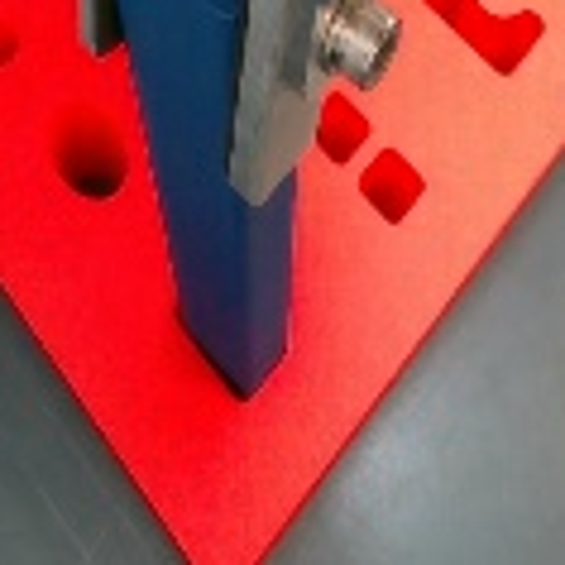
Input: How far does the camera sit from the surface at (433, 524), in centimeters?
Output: Looks like 29.5 cm.
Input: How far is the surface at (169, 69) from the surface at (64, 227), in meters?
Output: My estimate is 0.133 m.
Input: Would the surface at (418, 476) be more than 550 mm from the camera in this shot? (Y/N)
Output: N
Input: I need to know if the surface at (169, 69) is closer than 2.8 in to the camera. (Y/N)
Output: N
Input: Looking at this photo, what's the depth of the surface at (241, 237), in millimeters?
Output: 173 mm or so.
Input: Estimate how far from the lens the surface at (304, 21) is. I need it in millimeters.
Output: 114 mm from the camera.
